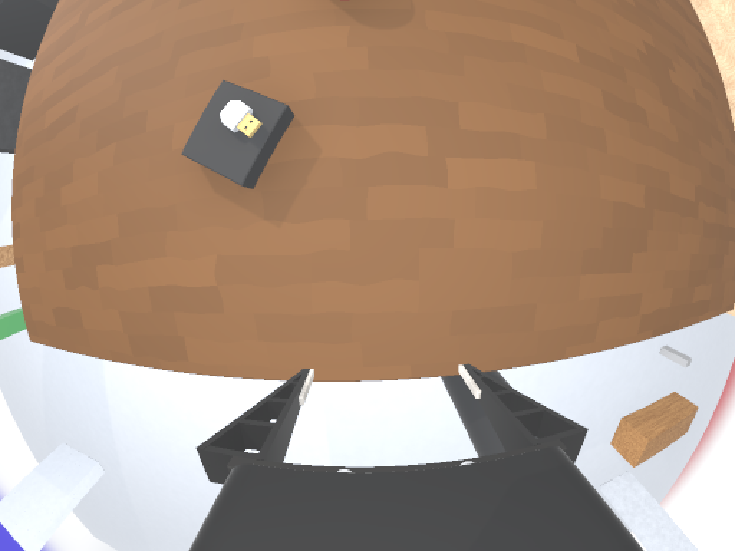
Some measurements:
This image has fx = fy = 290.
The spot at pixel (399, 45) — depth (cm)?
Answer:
17.4 centimetres
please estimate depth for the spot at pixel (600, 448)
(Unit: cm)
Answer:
135.5 centimetres
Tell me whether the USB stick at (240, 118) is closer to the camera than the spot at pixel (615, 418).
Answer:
Yes
